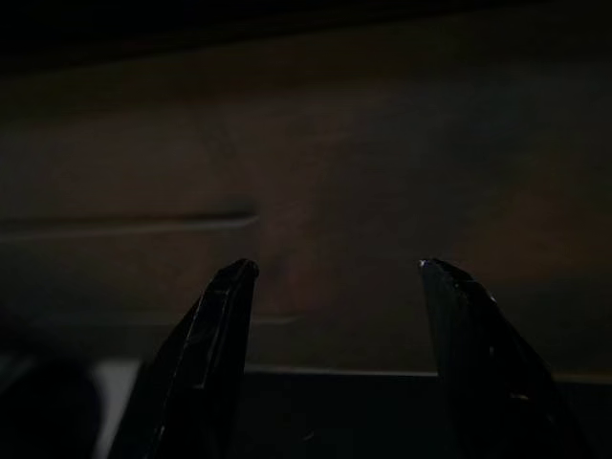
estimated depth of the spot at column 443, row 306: 9.6 cm.
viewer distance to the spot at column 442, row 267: 10.4 cm.
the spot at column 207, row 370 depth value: 6.8 cm.
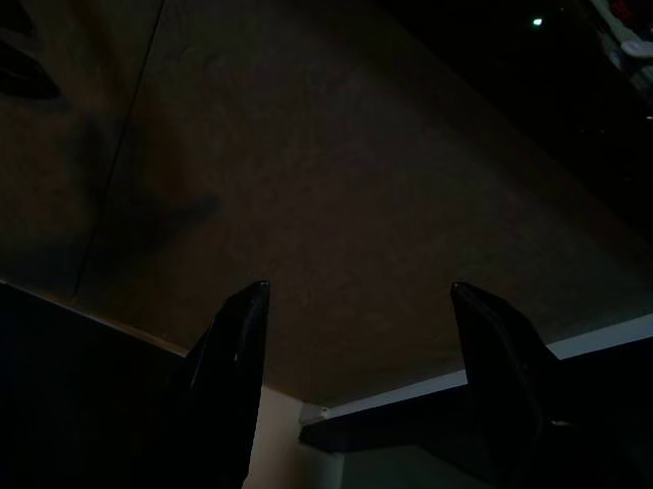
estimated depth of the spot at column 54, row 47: 32.5 cm.
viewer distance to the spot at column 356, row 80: 31.8 cm.
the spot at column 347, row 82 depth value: 32.0 cm.
